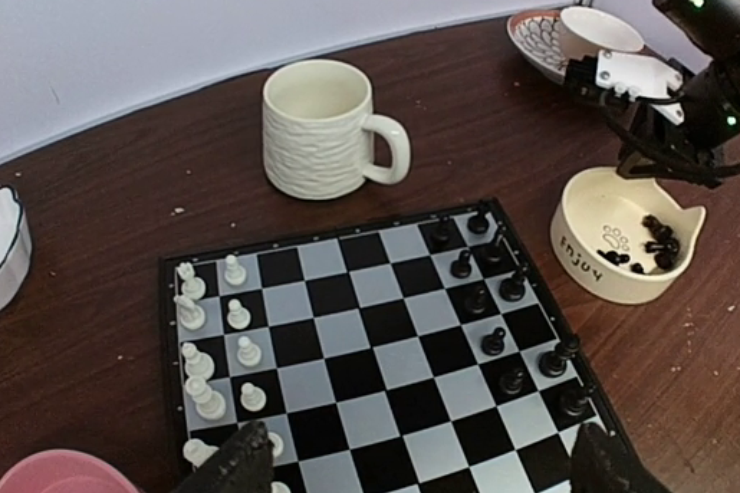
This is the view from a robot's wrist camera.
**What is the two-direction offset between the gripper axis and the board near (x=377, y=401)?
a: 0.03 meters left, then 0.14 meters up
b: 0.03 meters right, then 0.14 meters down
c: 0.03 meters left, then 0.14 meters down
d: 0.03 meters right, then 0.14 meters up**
c

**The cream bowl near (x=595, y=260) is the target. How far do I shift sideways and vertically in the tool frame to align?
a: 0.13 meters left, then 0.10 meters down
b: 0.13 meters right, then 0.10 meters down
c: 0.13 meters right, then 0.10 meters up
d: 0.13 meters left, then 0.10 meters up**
b

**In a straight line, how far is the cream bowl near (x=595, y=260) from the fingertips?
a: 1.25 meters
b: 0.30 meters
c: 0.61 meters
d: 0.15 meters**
b

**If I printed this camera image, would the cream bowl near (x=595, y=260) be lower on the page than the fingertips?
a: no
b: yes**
a

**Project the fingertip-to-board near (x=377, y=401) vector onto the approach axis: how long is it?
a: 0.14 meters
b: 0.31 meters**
a

